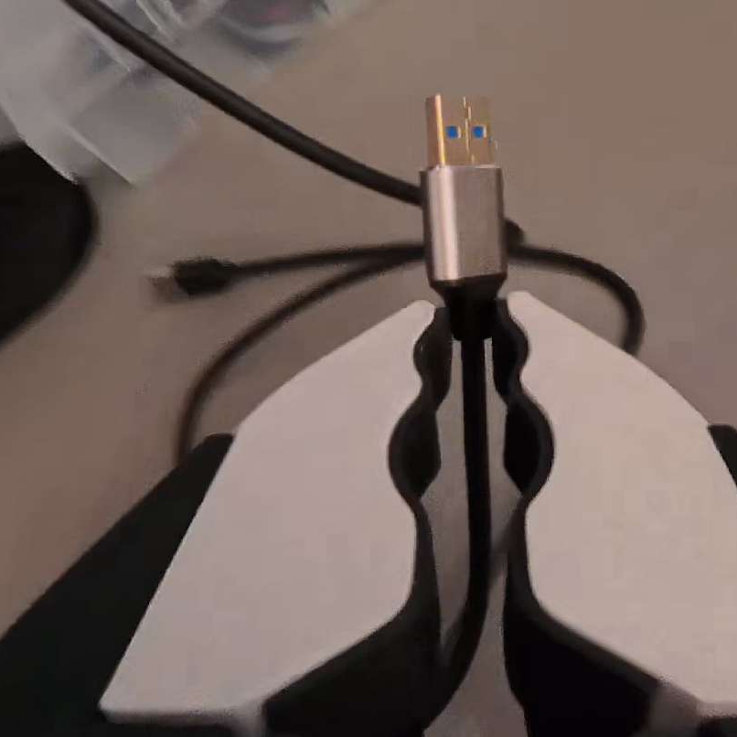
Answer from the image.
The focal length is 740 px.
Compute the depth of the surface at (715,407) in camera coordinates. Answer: About 0.211 m
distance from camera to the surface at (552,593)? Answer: About 0.072 m
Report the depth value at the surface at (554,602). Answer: About 0.071 m
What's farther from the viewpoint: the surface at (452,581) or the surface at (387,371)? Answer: The surface at (452,581)
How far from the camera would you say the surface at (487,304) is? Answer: About 0.133 m
